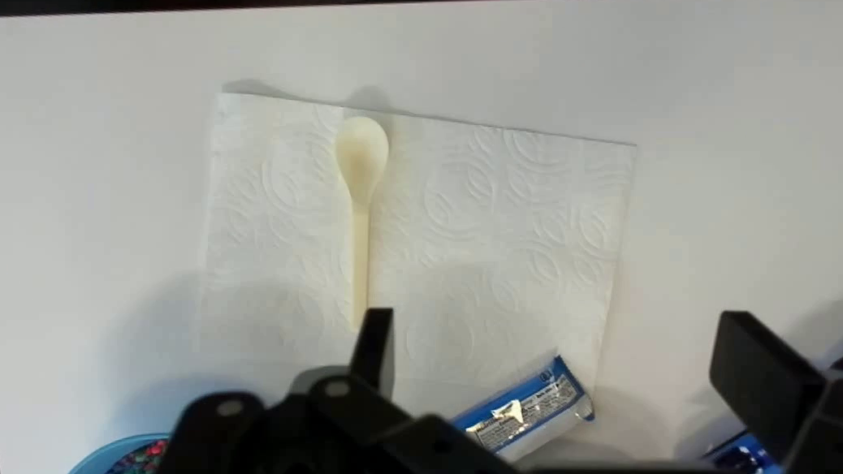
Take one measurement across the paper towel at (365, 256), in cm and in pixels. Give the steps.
Physical size ≈ 27.9 cm
Opposite edges: (207, 235), (610, 289)
Size in pixels = sqrt((610 - 207)^2 + (289 - 235)^2) = 407 px
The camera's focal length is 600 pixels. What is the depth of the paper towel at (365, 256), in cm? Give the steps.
Depth = focal length * physical size / size in pixels = 600 * 27.9 / 407 = 41.1 cm
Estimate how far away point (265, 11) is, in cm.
38.6
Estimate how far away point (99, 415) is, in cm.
44.1
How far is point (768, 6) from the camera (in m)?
0.371
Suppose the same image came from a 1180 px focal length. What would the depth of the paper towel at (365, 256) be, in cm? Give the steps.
Depth = focal length * physical size / size in pixels = 1180 * 27.9 / 407 = 80.9 cm
